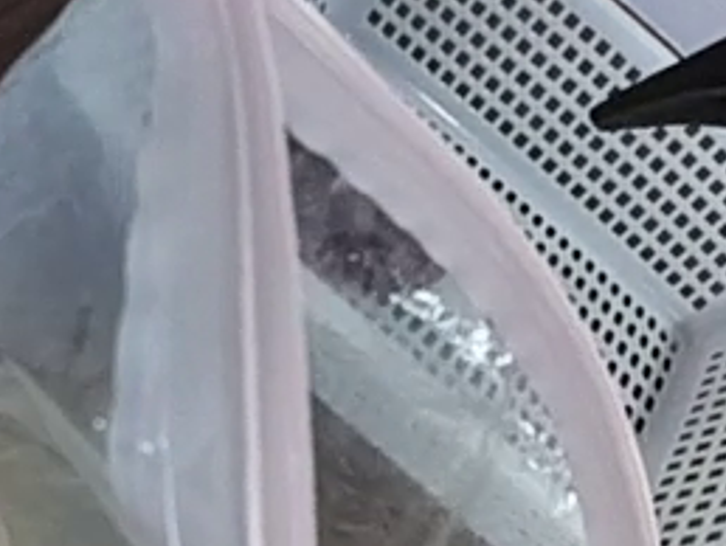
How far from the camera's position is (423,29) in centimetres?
49.8

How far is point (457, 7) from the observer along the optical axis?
1.591ft

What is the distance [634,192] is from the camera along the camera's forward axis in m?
0.492

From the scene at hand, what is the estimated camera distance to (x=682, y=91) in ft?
0.957

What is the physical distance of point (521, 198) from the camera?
511mm

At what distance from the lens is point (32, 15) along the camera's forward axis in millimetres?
436

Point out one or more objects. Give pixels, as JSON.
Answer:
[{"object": "zipper", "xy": [279, 409]}]

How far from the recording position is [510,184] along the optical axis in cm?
51.5

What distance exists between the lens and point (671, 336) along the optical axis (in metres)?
0.504
